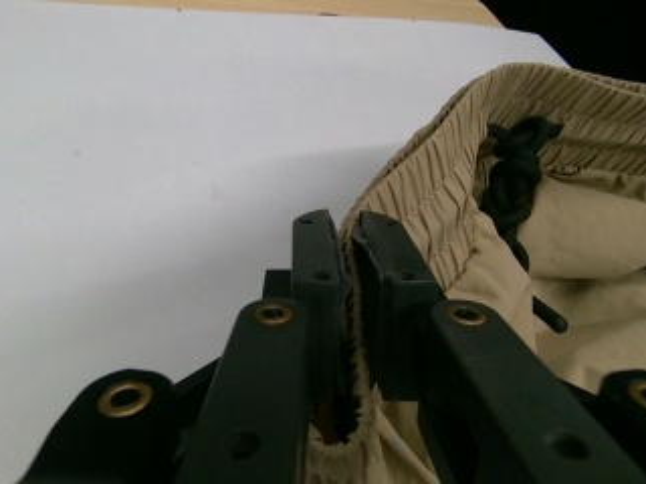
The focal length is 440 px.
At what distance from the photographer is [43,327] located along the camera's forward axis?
0.499 ft

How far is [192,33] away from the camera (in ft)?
0.874

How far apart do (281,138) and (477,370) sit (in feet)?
0.674

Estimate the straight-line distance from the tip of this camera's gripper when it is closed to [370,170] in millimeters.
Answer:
157

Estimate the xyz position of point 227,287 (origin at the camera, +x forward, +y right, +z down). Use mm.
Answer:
(187, -41, 19)

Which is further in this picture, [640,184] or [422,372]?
[640,184]

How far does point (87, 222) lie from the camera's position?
17.8cm

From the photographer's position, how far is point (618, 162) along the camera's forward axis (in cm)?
22.4

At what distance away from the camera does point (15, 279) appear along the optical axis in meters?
0.157

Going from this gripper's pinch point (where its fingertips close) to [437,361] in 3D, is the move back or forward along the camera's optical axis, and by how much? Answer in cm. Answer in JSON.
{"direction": "back", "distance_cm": 4.0}

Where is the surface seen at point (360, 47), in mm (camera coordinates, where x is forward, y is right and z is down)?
(328, 28, -146)

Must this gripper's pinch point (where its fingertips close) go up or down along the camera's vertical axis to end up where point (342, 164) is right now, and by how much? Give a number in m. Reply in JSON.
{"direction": "up", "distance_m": 0.047}

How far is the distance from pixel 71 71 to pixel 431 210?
0.628ft

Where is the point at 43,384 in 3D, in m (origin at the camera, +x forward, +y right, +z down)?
(0.144, -0.094, 0.048)

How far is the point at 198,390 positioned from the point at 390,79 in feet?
0.969

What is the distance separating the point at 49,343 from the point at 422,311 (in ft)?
0.447

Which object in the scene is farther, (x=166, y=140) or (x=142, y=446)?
(x=166, y=140)

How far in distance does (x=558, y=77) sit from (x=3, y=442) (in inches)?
9.91

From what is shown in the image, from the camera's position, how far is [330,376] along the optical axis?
84 millimetres

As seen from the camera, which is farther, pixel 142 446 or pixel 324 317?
pixel 324 317

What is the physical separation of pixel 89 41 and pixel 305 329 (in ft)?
0.777

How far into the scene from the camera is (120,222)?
0.184 meters

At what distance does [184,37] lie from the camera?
0.860 ft

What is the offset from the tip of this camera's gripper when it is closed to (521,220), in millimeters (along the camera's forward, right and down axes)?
(87, 82, -12)

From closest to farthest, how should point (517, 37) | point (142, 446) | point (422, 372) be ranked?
point (142, 446) < point (422, 372) < point (517, 37)

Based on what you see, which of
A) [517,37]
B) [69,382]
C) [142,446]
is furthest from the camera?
[517,37]

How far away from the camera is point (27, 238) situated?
166 millimetres
